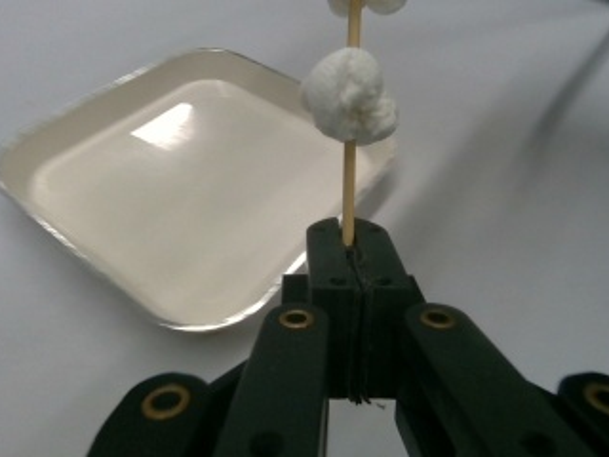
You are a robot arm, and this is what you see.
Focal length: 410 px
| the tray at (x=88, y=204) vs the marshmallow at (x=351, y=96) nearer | the marshmallow |
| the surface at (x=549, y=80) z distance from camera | 29.4 cm |
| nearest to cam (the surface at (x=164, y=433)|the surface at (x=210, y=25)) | the surface at (x=164, y=433) |
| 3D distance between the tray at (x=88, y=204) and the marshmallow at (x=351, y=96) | 15.2 cm |
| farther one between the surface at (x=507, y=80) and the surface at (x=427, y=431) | the surface at (x=507, y=80) |
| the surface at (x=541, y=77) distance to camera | 29.7 cm |
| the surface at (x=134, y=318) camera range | 15.9 cm |
